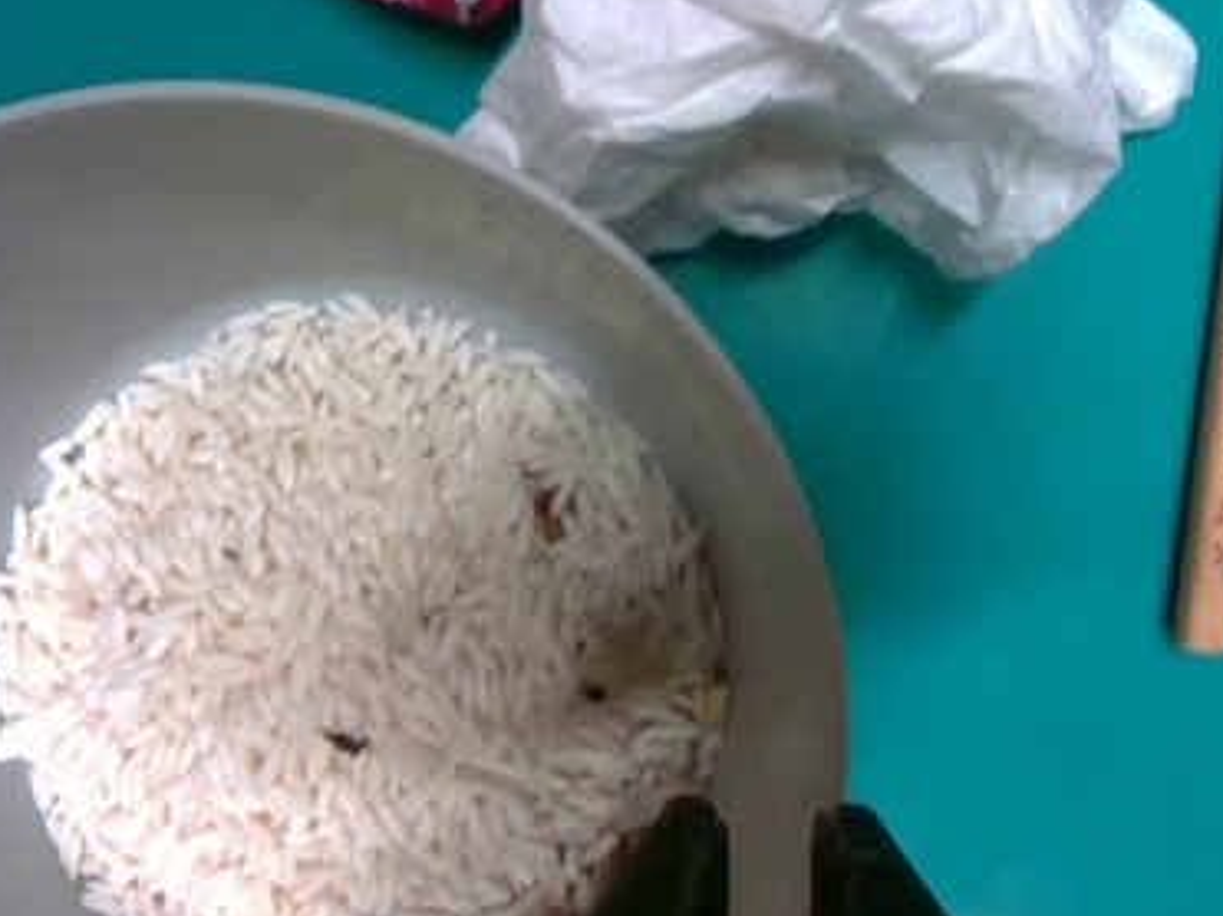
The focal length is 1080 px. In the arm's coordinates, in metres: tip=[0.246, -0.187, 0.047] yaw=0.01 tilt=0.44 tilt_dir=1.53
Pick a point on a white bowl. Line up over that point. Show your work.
White bowl: pixel (34, 252)
Where the gripper would land: (760, 775)
Gap right in the image: about -0.074 m
Gap up in the image: about 0.056 m
Image right, in the arm's axes = (cos(yaw), sin(yaw)) = (cos(0.01), sin(0.01)) = (1.000, 0.010)
Image up, in the arm's axes = (-sin(yaw), cos(yaw)) = (-0.010, 1.000)
Move = gap right * image right + gap up * image up = -0.074 * (1.000, 0.010) + 0.056 * (-0.010, 1.000) = (-0.075, 0.055) m
Target = tip + move = (0.246, -0.187) + (-0.075, 0.055) = (0.171, -0.132) m
Distance to move = sqrt((-0.075)^2 + 0.055^2) = 0.093 m
Lined up before moving (within 0.02 m)? 0.093 >= 0.02, so no
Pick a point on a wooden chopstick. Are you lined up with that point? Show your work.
Wooden chopstick: pixel (1214, 502)
Where the gripper would land: (760, 775)
Gap right in the image: about 0.060 m
Gap up in the image: about 0.030 m
Image right, in the arm's axes = (cos(yaw), sin(yaw)) = (cos(0.01), sin(0.01)) = (1.000, 0.010)
Image up, in the arm's axes = (-sin(yaw), cos(yaw)) = (-0.010, 1.000)
Move = gap right * image right + gap up * image up = 0.060 * (1.000, 0.010) + 0.030 * (-0.010, 1.000) = (0.060, 0.031) m
Target = tip + move = (0.246, -0.187) + (0.060, 0.031) = (0.306, -0.156) m
Distance to move = sqrt(0.060^2 + 0.031^2) = 0.068 m
Lined up (within 0.02 m)? 0.068 >= 0.02, so no
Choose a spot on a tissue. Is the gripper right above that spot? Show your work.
Tissue: pixel (812, 47)
Where the gripper would land: (760, 775)
Gap right in the image: about 0.003 m
Gap up in the image: about 0.071 m
Image right, in the arm's axes = (cos(yaw), sin(yaw)) = (cos(0.01), sin(0.01)) = (1.000, 0.010)
Image up, in the arm's axes = (-sin(yaw), cos(yaw)) = (-0.010, 1.000)
Move = gap right * image right + gap up * image up = 0.003 * (1.000, 0.010) + 0.071 * (-0.010, 1.000) = (0.002, 0.071) m
Target = tip + move = (0.246, -0.187) + (0.002, 0.071) = (0.248, -0.116) m
Distance to move = sqrt(0.002^2 + 0.071^2) = 0.071 m
Lined up (within 0.02 m)? 0.071 >= 0.02, so no
